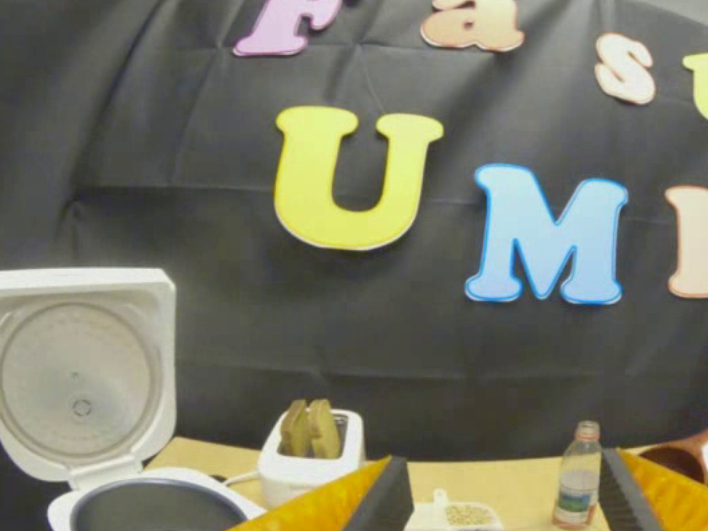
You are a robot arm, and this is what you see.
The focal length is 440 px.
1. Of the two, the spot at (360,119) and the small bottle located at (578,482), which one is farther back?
The spot at (360,119)
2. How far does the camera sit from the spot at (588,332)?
32.2 inches
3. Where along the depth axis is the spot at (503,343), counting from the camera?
33.0 inches
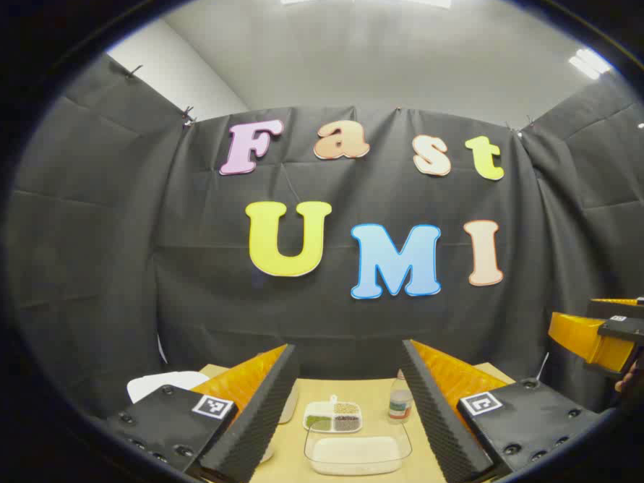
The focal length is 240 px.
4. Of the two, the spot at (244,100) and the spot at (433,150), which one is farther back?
The spot at (244,100)
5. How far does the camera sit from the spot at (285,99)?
89.0 inches
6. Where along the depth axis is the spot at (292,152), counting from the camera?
37.7 inches
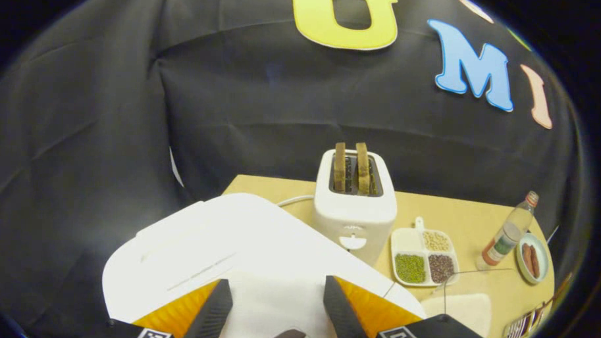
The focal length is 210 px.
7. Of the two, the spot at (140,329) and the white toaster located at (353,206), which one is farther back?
The white toaster located at (353,206)
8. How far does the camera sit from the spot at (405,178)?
26.1 inches
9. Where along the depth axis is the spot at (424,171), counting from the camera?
24.9 inches
